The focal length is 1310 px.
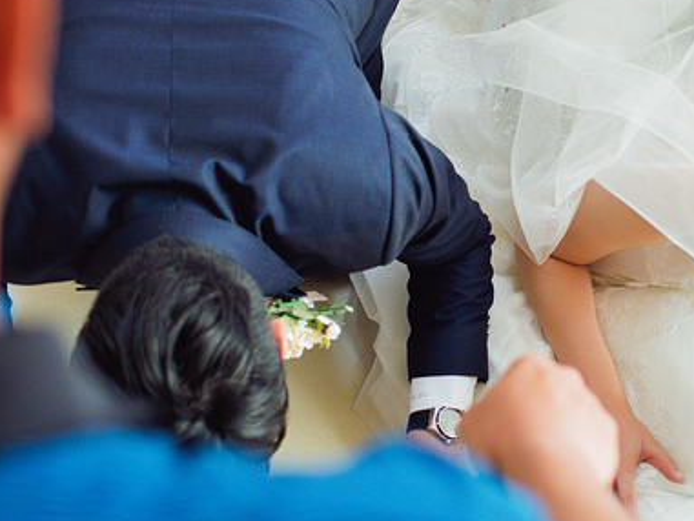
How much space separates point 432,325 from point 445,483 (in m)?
1.12

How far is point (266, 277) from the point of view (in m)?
1.41

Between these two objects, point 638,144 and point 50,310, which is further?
point 50,310

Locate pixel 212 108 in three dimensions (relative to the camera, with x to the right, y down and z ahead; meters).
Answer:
(-0.14, -0.16, 1.38)

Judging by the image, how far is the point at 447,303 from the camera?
1.64 meters

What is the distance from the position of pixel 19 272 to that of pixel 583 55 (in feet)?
2.45

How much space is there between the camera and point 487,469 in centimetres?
75

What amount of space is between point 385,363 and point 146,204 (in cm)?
55

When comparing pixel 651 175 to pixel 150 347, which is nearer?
pixel 150 347

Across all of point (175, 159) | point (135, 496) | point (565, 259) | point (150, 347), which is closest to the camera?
point (135, 496)

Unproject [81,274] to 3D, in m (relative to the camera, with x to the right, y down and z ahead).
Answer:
(-0.29, 0.01, 1.47)

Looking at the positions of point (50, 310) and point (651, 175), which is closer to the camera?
point (651, 175)

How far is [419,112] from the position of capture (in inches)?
75.2

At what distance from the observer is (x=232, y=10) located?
1450 mm

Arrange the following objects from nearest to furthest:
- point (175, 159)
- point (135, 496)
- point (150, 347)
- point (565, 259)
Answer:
point (135, 496) → point (150, 347) → point (175, 159) → point (565, 259)

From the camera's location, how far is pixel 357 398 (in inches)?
71.5

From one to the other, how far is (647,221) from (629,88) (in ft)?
0.56

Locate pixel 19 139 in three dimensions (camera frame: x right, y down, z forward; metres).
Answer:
(-0.12, -0.05, 0.51)

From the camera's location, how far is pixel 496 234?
6.06 feet

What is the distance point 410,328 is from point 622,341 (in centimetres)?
28

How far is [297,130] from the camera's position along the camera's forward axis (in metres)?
1.37

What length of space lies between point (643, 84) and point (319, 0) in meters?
0.41

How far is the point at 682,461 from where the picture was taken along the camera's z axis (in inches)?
64.8
